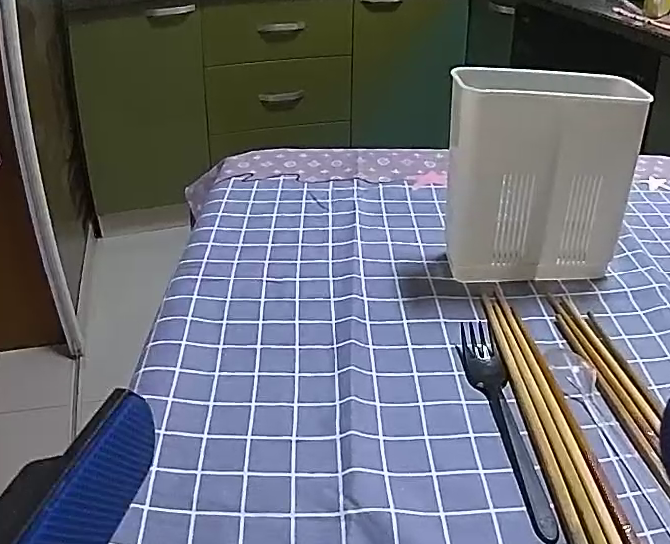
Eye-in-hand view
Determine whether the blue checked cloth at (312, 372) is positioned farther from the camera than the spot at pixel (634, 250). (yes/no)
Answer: No
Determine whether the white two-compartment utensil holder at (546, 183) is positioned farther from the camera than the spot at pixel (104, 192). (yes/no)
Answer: No
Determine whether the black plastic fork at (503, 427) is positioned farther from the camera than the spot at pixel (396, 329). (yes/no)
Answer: No
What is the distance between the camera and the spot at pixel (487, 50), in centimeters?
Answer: Approx. 180.8 centimeters
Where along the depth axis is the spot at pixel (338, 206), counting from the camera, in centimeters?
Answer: Approx. 59.4 centimeters
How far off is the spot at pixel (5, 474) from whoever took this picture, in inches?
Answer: Approx. 45.3 inches
